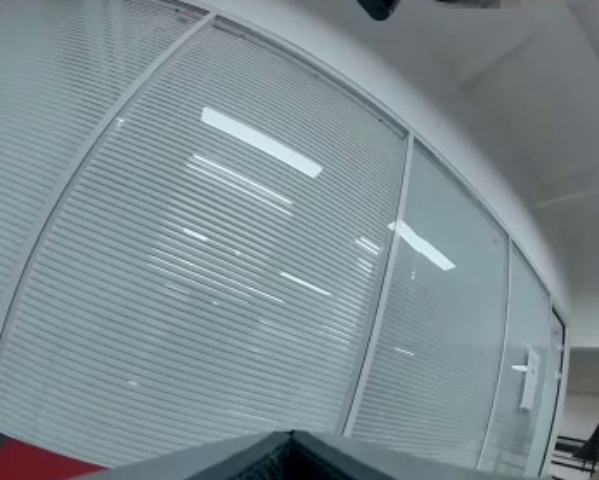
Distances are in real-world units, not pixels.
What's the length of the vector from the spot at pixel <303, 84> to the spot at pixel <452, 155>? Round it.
around 0.94 m
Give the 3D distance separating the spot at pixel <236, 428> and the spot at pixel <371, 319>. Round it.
around 0.57 m
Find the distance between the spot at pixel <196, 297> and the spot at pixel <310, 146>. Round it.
around 0.66 m
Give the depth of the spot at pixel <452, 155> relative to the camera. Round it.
around 1.44 m
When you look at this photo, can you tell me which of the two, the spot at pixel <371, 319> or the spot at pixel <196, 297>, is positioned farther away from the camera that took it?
the spot at pixel <371, 319>
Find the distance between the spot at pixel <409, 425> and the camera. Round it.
around 0.81 m
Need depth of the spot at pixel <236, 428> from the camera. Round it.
around 0.57 m
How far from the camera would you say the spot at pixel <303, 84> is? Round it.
around 1.06 m
